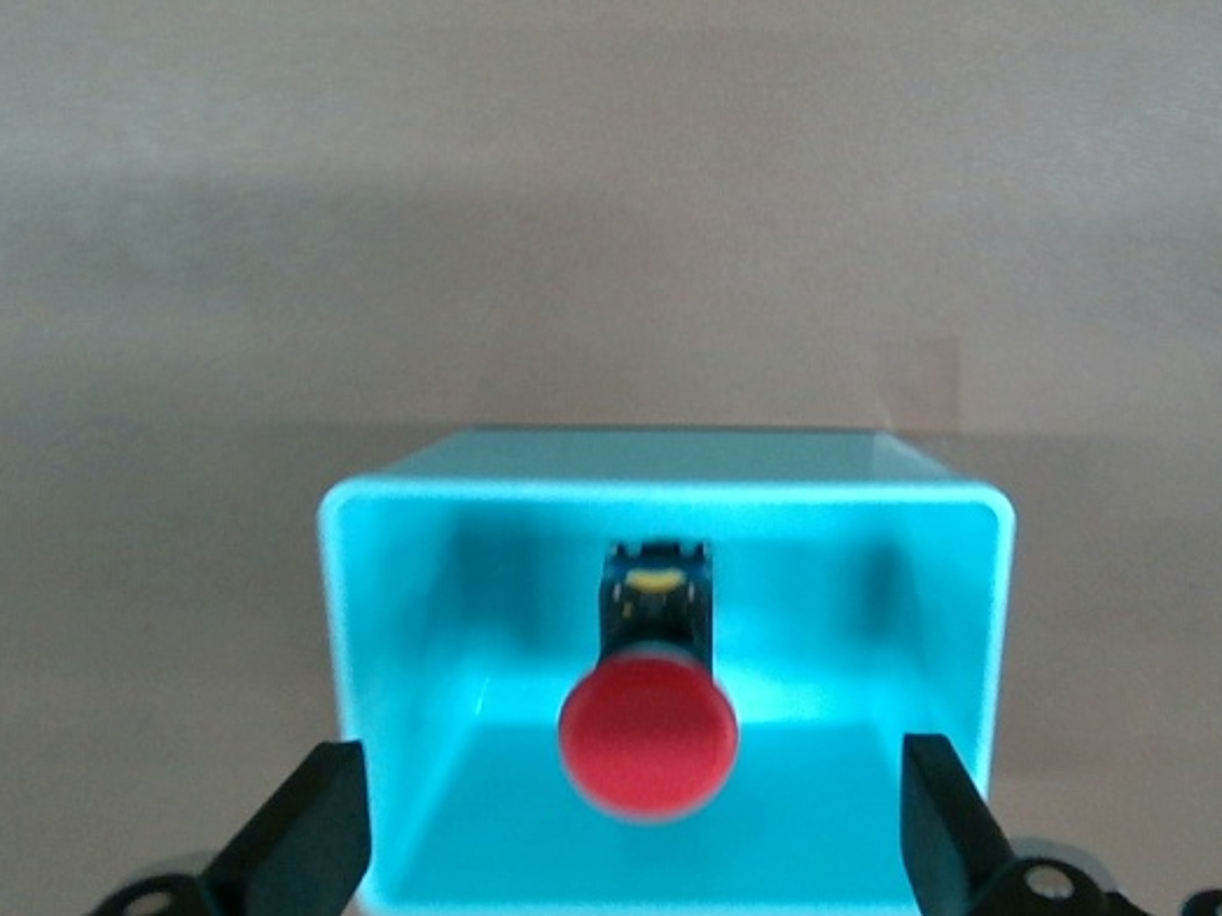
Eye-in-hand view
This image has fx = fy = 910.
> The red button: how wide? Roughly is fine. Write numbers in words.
Three centimetres
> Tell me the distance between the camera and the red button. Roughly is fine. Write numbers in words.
Eighteen centimetres
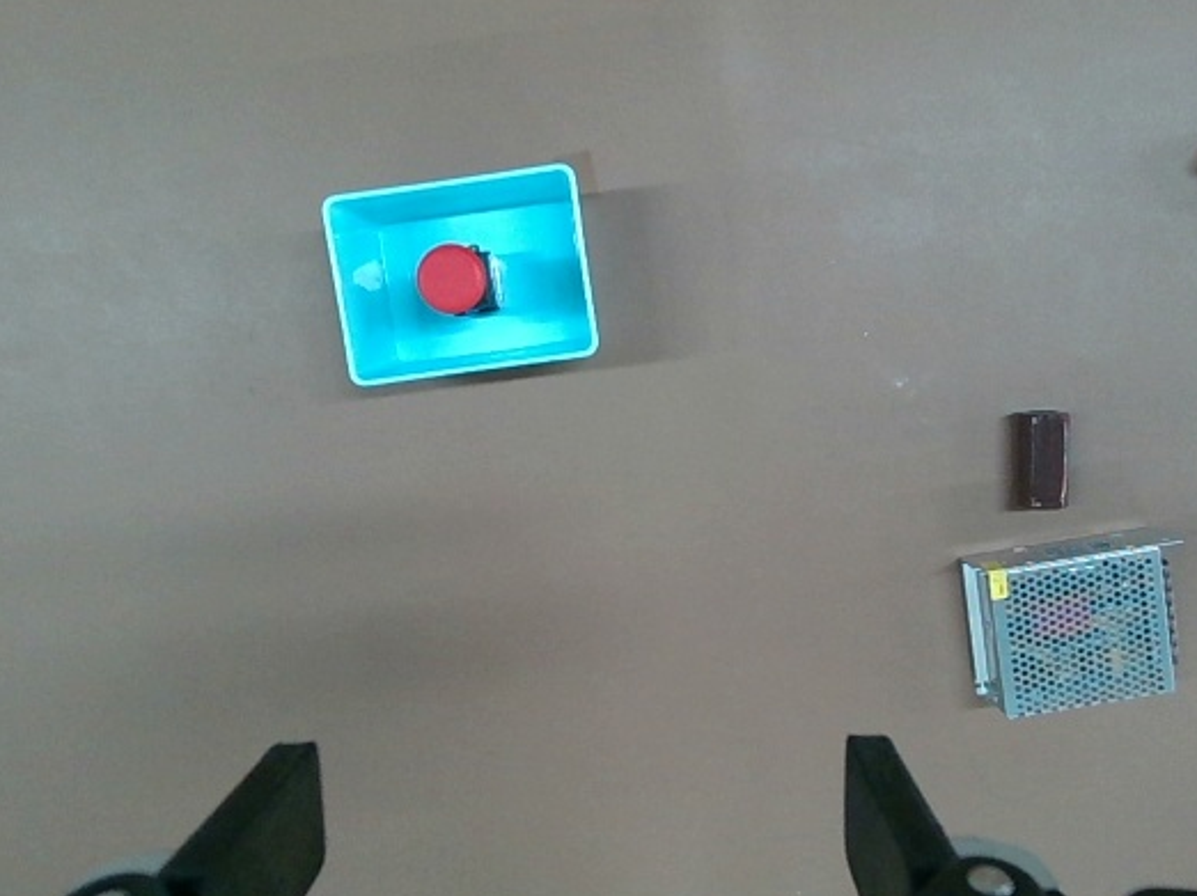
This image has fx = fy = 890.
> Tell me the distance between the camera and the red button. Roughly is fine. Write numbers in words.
Forty-nine centimetres
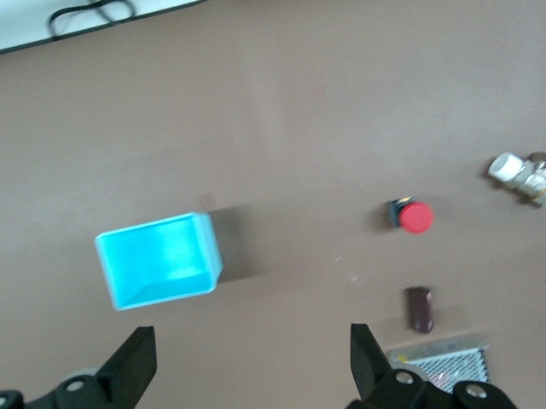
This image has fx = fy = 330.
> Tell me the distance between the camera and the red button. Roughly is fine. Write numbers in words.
Forty-one centimetres
